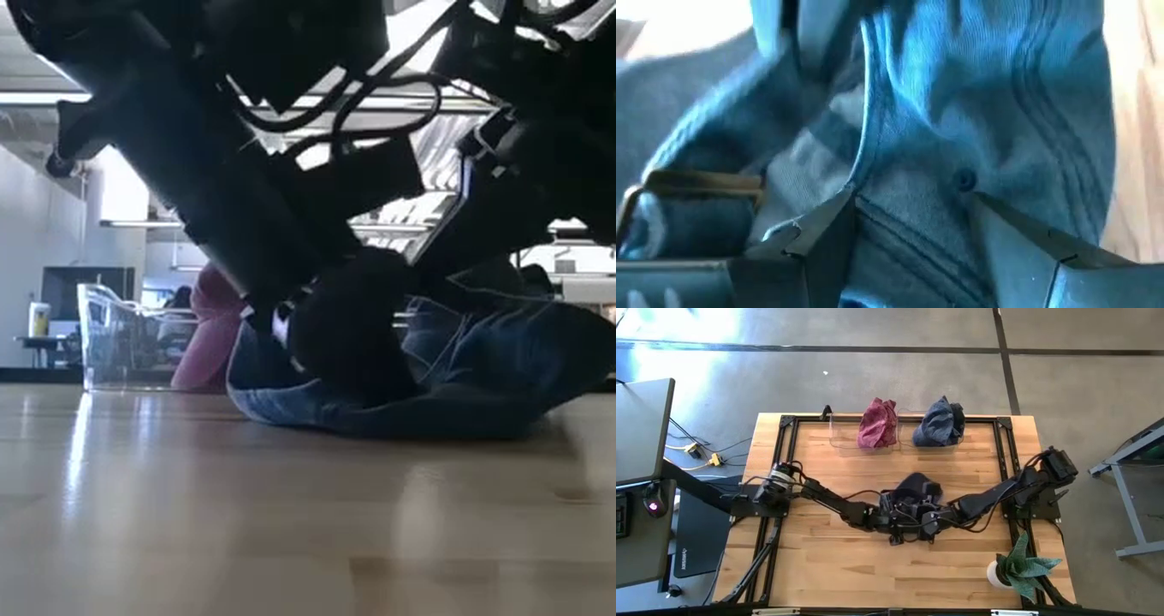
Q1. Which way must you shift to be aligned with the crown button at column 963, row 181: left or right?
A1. right

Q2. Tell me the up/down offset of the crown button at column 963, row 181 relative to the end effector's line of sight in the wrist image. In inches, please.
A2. up by 0.4

